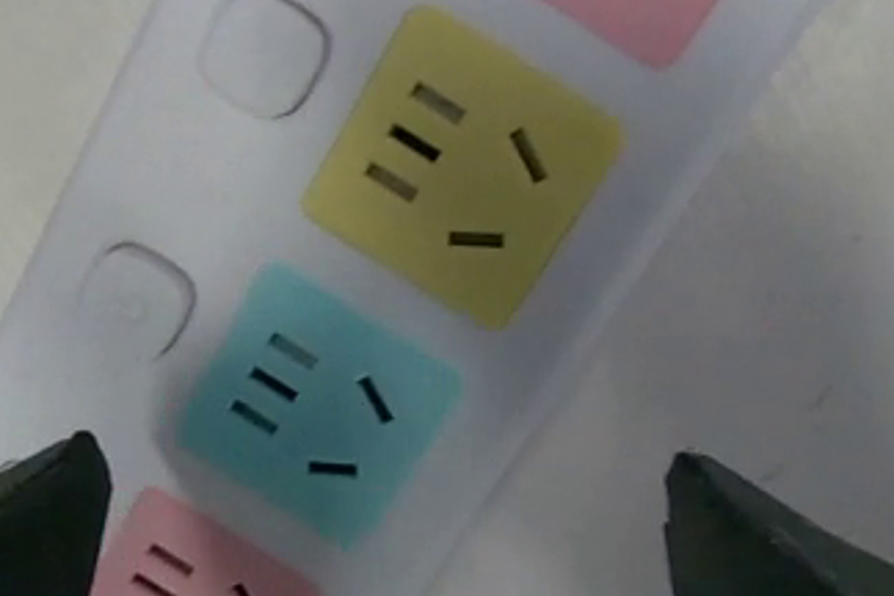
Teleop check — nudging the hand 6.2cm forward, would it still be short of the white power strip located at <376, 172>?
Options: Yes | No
No
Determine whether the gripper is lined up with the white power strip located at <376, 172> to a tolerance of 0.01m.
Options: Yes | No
No
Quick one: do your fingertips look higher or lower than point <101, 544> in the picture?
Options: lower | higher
higher
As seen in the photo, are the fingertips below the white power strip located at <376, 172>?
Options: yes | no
yes
